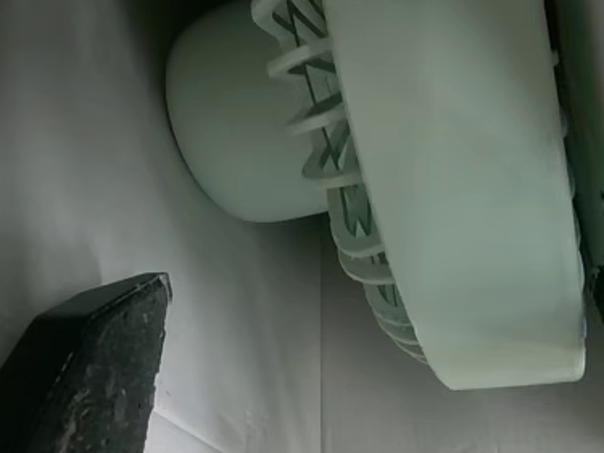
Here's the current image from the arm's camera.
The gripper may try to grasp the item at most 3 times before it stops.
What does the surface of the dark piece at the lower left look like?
Rough, scuffed and speckled
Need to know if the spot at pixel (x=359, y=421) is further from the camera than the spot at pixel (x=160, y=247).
Yep.
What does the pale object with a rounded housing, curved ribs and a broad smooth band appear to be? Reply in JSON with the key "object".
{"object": "fan"}
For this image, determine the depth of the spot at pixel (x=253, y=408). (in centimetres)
15.3
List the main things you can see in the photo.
There is a pale fan with a ribbed grille, a dark gripper finger, and a plain greyish surface behind them.
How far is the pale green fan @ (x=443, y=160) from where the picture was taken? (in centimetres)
7.4
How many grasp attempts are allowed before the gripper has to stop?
The gripper is allowed at most 3 grasp attempts.
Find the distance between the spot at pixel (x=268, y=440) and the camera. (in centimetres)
15.8
